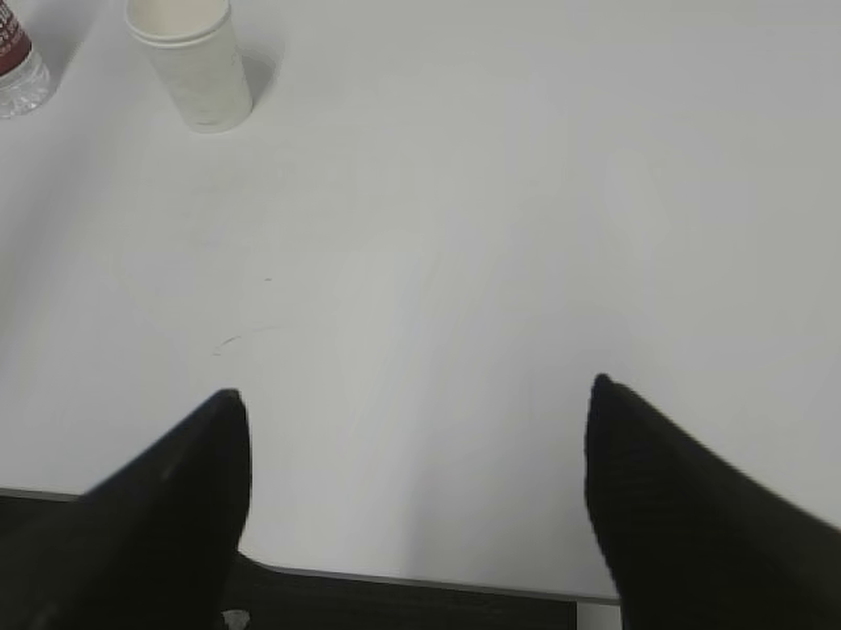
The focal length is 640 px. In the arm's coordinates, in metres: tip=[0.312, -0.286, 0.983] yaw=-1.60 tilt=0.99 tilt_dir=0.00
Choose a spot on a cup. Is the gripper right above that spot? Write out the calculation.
Cup: at (195, 59)
Spot straight below the gripper: (433, 593)
Gap right in the picture ≈ -0.142 m
Gap up in the picture ≈ 0.304 m
Picture right, in the arm's axes = (cos(yaw), sin(yaw)) = (cos(-1.60), sin(-1.60)) = (-0.029, -1.000)
Picture up, in the arm's axes = (-sin(yaw), cos(yaw)) = (1.000, -0.029)
Move = gap right × picture right + gap up × picture up = -0.142 × (-0.029, -1.000) + 0.304 × (1.000, -0.029) = (0.308, 0.133) m
New position = tip + move = (0.312, -0.286) + (0.308, 0.133) = (0.620, -0.153) m
Length of the move = √(0.308² + 0.133²) = 0.335 m
Lined up (within 0.02 m)? 0.335 ≥ 0.02, so no
